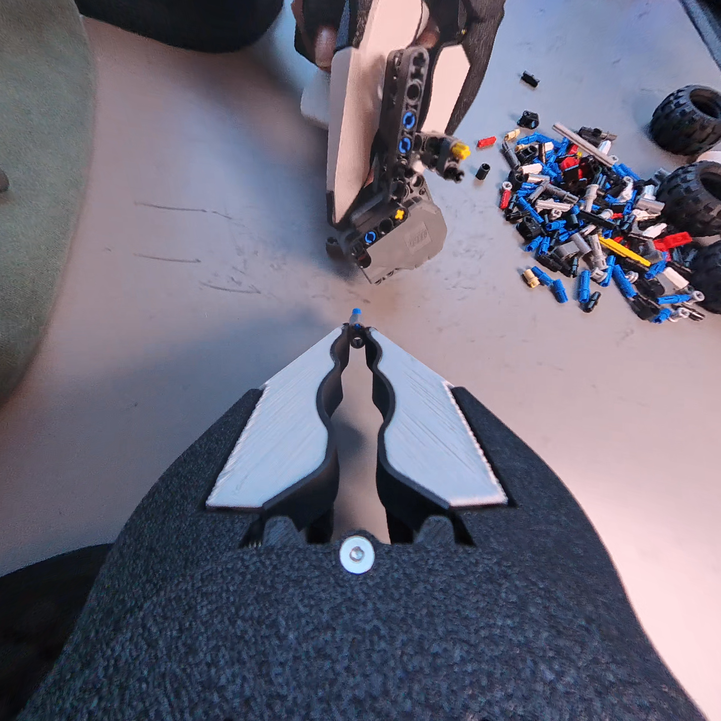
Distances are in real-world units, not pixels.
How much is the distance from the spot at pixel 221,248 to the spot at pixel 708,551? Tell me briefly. Straight line: 0.320 m.
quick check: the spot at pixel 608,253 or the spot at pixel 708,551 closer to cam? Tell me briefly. Looks like the spot at pixel 708,551.
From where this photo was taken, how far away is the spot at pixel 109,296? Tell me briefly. About 0.169 m.
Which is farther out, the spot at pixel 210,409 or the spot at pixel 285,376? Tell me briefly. That's the spot at pixel 210,409.
